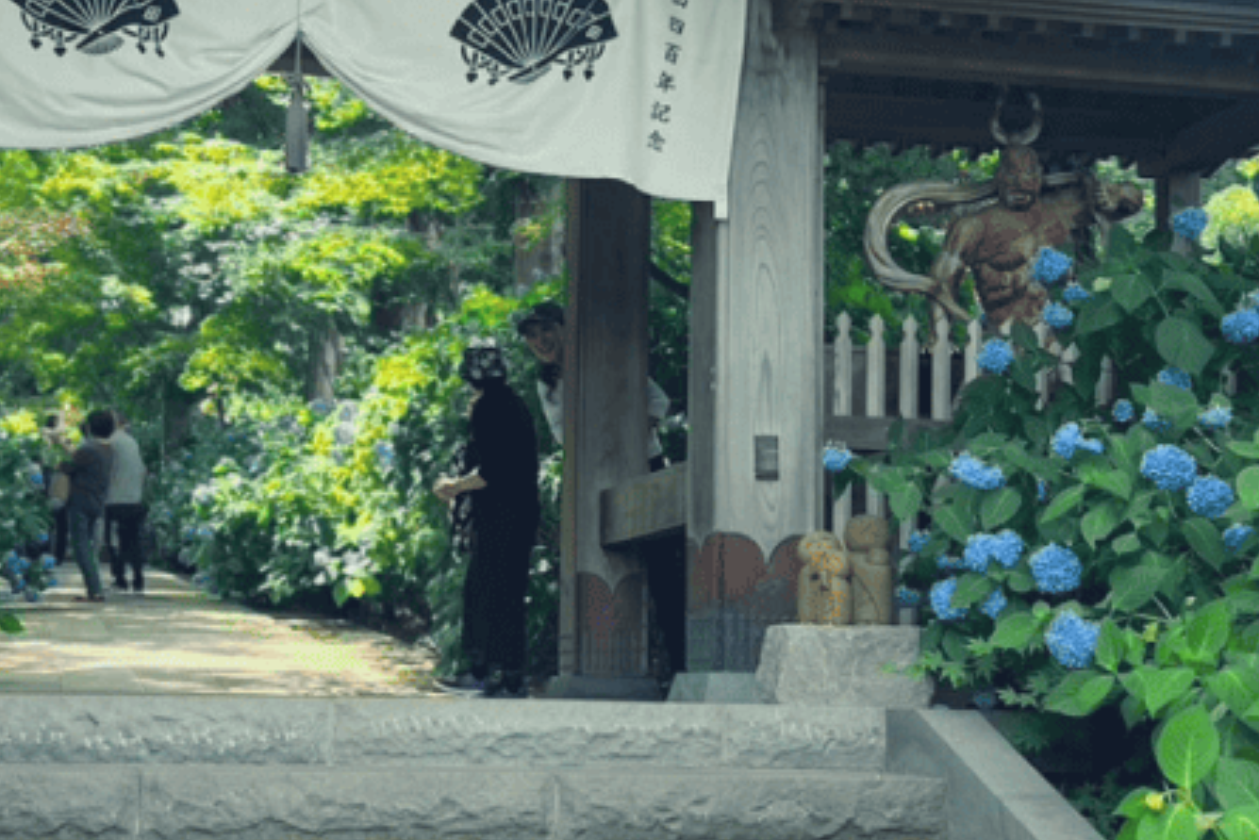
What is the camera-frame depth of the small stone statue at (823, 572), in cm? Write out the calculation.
Opposite edges: (824, 530), (824, 625)
Physical size across the view ≈ 33.8 cm
Size in pixels = 625 − 530 = 95 px
Focal length ≈ 1960 px
Depth = focal length × physical size ÷ size in pixels = 1960 × 33.8 ÷ 95 = 697.3 cm
